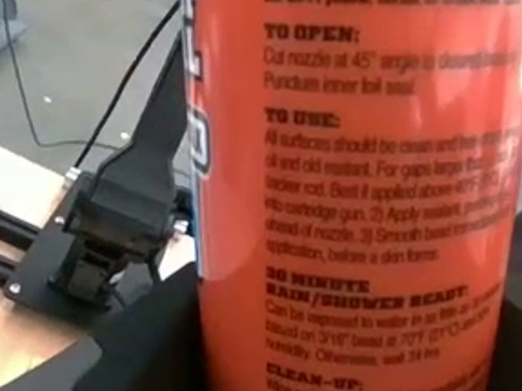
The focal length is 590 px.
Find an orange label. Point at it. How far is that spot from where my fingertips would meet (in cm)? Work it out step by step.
Where the fingertips would meet: pixel (341, 292), depth ≈ 11.0 cm
Orange label: pixel (370, 146), depth ≈ 6.7 cm
Forward = object depth - fingertip depth = 6.7 - 11.0 = -4.3 cm
Right of the fingertips ≈ -0.1 cm
Down from the fingertips ≈ -2.4 cm
Distance = sqrt(forward^2 + right^2 + down^2) = sqrt((-4.3)^2 + (-0.1)^2 + (-2.4)^2) = 4.9 cm
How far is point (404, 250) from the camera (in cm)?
7.1
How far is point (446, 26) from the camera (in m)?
0.064
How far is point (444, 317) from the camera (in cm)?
7.6
